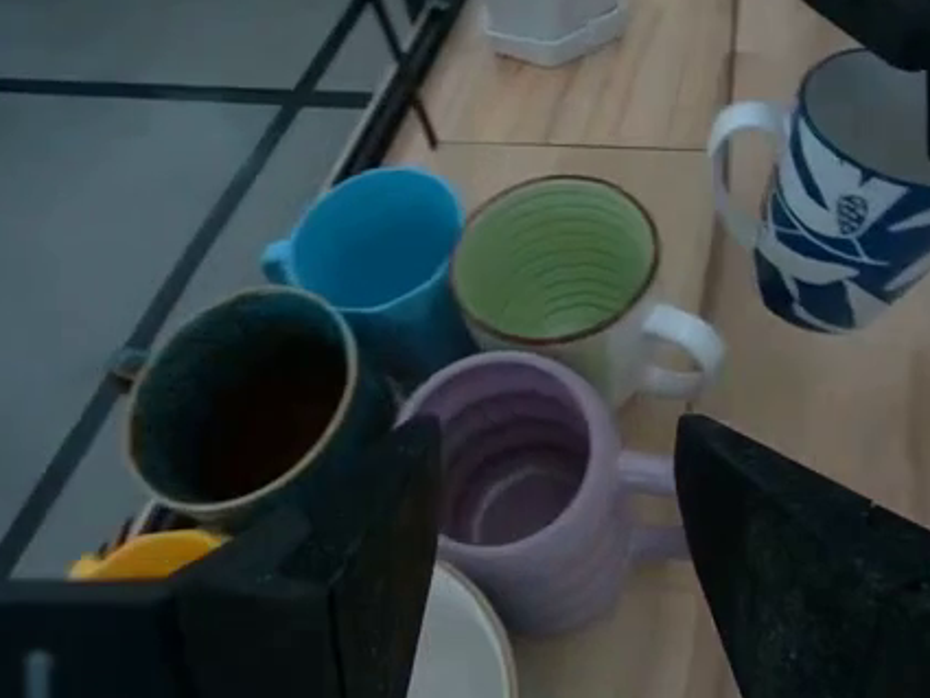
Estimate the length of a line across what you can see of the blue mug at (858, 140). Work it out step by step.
Real size ≈ 9.6 cm
Edges: (820, 64), (924, 273)
Apparent size = sqrt((924 - 820)^2 + (273 - 64)^2) = 233 px
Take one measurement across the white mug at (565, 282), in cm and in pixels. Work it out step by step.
Real size ≈ 10.9 cm
Edges: (511, 189), (630, 394)
Apparent size = sqrt((630 - 511)^2 + (394 - 189)^2) = 237 px
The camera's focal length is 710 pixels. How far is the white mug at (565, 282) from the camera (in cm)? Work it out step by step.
Depth = focal length * real size / apparent size = 710 * 10.9 / 237 = 32.7 cm
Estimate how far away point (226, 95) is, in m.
2.29
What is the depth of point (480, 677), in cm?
20.4
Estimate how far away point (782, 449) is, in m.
0.38
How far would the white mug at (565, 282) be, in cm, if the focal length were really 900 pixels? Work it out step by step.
Depth = focal length * real size / apparent size = 900 * 10.9 / 237 = 41.4 cm
